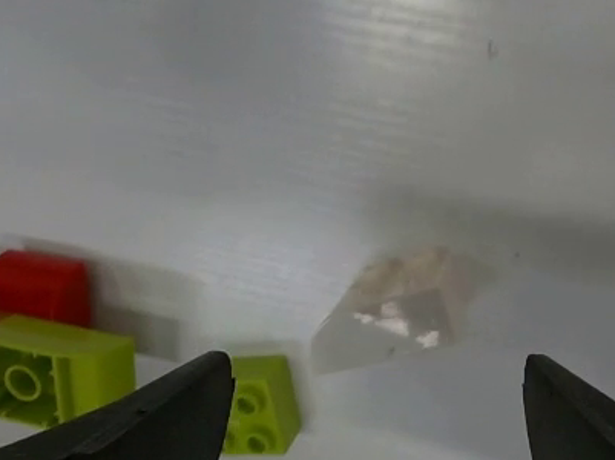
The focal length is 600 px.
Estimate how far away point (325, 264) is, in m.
0.208
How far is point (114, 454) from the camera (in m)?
0.090
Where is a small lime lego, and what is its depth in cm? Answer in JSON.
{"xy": [259, 402], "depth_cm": 20.9}
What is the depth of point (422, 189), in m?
0.192
